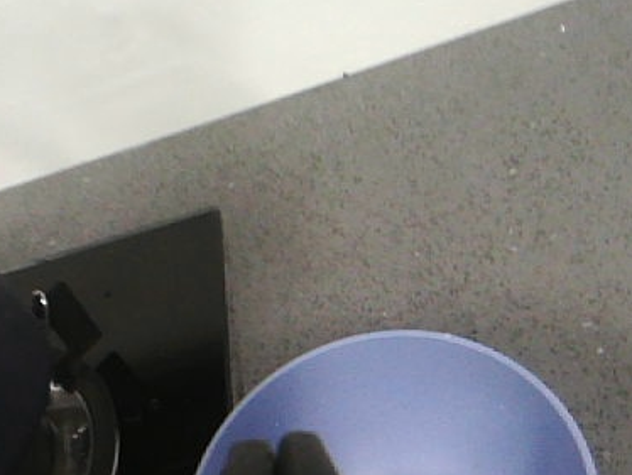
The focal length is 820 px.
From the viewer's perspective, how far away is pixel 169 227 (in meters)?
0.543

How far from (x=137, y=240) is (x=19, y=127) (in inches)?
5.40

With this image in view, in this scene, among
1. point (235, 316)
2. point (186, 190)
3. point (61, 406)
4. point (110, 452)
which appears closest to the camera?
point (110, 452)

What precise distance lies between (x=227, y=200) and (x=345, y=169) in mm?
82

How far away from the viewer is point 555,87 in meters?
0.535

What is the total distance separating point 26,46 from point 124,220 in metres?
0.132

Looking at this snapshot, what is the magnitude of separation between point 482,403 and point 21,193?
1.384ft

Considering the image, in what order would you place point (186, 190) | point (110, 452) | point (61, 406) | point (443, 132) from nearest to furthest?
point (110, 452) → point (61, 406) → point (443, 132) → point (186, 190)

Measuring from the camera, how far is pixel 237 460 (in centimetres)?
10.3

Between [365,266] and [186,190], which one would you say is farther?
[186,190]

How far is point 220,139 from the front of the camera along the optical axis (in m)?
0.601

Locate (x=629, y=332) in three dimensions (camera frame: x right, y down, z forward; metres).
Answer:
(0.148, 0.045, 0.397)

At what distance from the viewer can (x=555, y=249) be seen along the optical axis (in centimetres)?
44.5

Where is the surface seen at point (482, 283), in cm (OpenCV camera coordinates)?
(8.8, 2.4, 44.2)

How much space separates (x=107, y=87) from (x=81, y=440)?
0.268 m

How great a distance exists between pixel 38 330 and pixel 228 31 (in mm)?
271

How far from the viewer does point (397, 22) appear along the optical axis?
0.595m

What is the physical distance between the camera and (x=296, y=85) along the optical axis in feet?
2.016

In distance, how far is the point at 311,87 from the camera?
61.6cm

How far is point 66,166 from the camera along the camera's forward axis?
626 mm

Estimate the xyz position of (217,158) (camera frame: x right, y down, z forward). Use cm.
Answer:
(-7.0, -5.6, 58.6)

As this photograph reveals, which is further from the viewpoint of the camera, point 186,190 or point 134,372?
point 186,190

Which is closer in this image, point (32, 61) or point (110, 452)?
point (110, 452)
